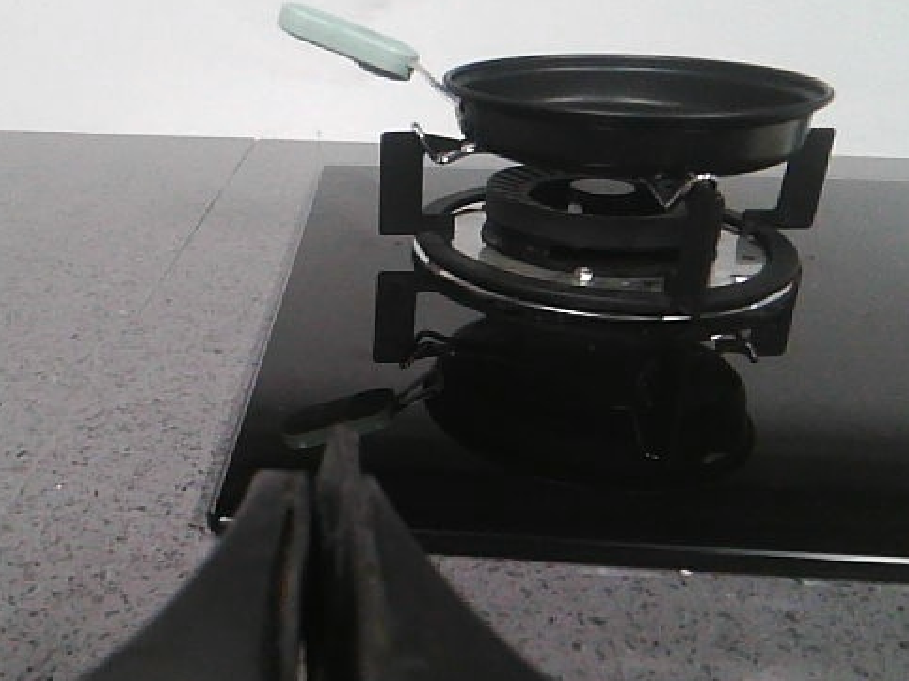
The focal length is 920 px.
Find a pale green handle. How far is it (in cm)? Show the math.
Position in the image: (375, 51)
Edge pixels: (279, 13), (415, 68)
Span in pixels = √((415 - 279)² + (68 - 13)²) = 147 px
Actual span ≈ 6.4 cm
Distance = focal length × actual span / span in pixels = 920 × 6.4 / 147 = 40.1 cm
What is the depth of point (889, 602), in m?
0.233
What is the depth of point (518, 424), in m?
0.305
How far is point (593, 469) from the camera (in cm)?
28.0
